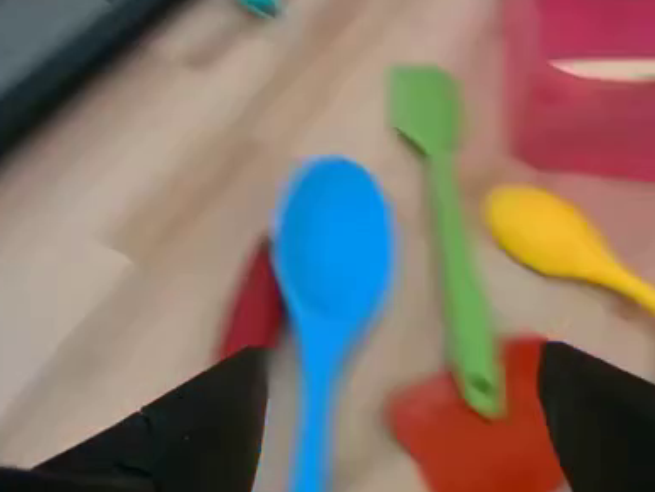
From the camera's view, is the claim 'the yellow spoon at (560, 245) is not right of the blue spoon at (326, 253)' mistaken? Yes
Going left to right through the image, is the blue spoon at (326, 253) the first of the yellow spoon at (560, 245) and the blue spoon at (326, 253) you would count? Yes
